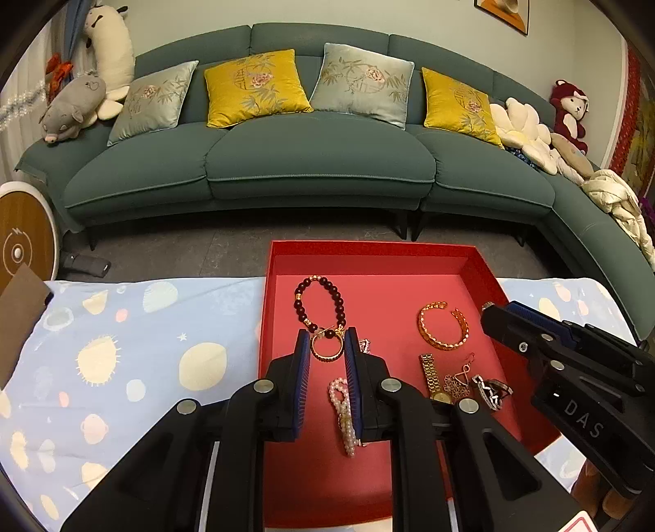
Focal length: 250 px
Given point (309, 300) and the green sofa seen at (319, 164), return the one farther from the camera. green sofa seen at (319, 164)
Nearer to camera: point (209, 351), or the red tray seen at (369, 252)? point (209, 351)
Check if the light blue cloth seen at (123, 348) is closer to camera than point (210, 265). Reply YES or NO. YES
